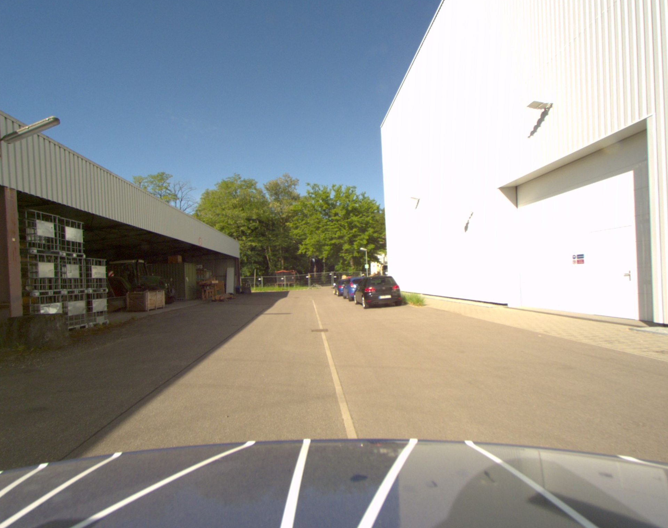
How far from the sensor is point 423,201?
1957 centimetres

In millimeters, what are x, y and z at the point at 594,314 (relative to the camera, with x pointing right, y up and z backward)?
(6989, -1388, -9159)

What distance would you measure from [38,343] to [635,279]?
14.0 meters

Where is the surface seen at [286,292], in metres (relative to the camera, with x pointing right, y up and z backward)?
(-5.67, -3.24, -35.40)

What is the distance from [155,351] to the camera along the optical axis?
705 centimetres

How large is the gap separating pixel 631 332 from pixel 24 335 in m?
13.7

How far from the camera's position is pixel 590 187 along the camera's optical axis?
30.5 ft

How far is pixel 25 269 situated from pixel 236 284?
24437mm

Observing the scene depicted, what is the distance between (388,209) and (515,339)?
21101 mm

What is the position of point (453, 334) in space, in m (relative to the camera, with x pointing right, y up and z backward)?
(3.00, -1.83, -8.33)

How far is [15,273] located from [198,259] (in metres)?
26.8

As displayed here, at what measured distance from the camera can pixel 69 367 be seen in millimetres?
5704

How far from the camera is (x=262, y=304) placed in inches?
775

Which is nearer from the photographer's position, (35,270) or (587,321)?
(35,270)

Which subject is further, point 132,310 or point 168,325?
point 132,310

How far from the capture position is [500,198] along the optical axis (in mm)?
12162

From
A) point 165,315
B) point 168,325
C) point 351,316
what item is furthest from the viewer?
point 165,315

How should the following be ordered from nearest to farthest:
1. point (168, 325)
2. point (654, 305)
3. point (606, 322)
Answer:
1. point (654, 305)
2. point (606, 322)
3. point (168, 325)

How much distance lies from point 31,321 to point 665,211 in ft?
46.6

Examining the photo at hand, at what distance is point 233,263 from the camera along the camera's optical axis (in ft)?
109

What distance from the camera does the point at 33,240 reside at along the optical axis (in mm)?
7721

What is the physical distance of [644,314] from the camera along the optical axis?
7.90 m
